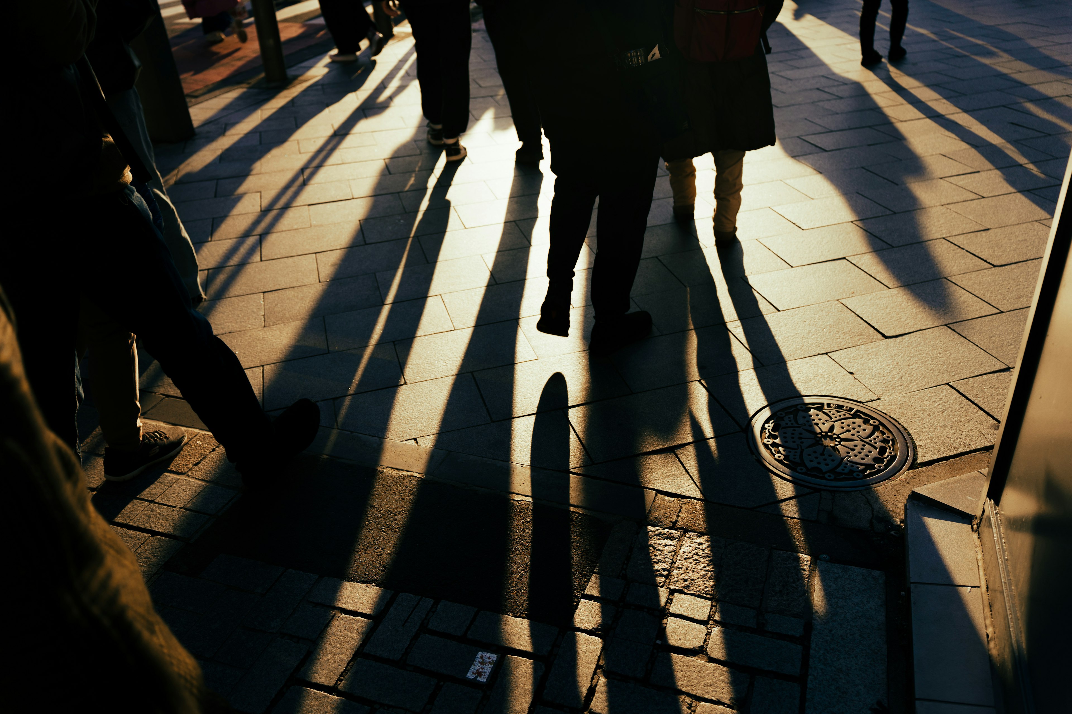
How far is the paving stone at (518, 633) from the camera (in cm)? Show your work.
Endpoints: (473, 623), (552, 642)
True size ~ 25.6 cm
Size in pixels = sqrt((552 - 473)**2 + (642 - 623)**2) = 81 px
Focal length ~ 780 px
Distance = focal length * true size / size in pixels = 780 * 25.6 / 81 = 246.5 cm
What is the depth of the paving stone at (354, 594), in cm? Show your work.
Endpoints: (312, 589), (385, 603)
True size ~ 24.9 cm
Size in pixels = sqrt((385 - 312)**2 + (603 - 589)**2) = 74 px
Distance = focal length * true size / size in pixels = 780 * 24.9 / 74 = 262.5 cm
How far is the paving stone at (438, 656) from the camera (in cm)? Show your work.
Endpoints: (412, 648), (472, 664)
True size ~ 18.7 cm
Size in pixels = sqrt((472 - 412)**2 + (664 - 648)**2) = 62 px
Distance = focal length * true size / size in pixels = 780 * 18.7 / 62 = 235.3 cm
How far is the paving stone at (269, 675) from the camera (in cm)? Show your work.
Endpoints: (291, 641), (241, 711)
True size ~ 25.8 cm
Size in pixels = sqrt((291 - 241)**2 + (711 - 641)**2) = 86 px
Distance = focal length * true size / size in pixels = 780 * 25.8 / 86 = 234.0 cm
